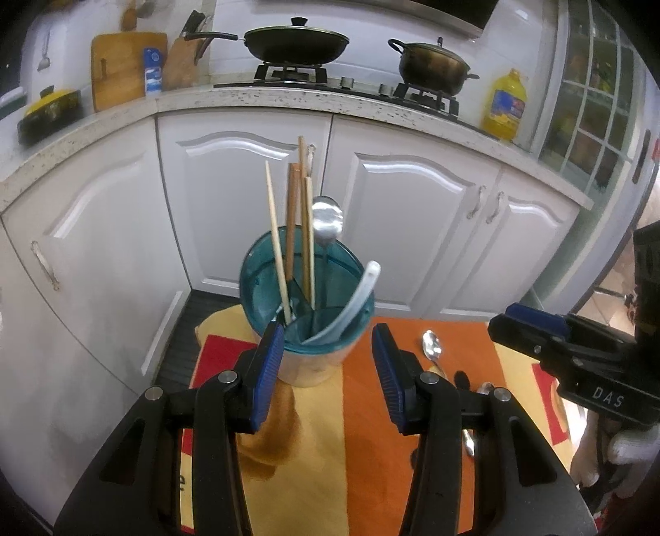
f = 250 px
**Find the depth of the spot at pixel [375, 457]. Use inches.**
8.5

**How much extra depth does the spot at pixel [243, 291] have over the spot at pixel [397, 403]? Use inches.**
5.1

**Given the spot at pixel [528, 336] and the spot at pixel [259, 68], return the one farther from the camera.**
spot at pixel [259, 68]

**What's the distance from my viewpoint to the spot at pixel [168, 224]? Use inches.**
25.9

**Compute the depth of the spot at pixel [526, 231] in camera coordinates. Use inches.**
24.5

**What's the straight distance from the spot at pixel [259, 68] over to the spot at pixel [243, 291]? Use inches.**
31.2

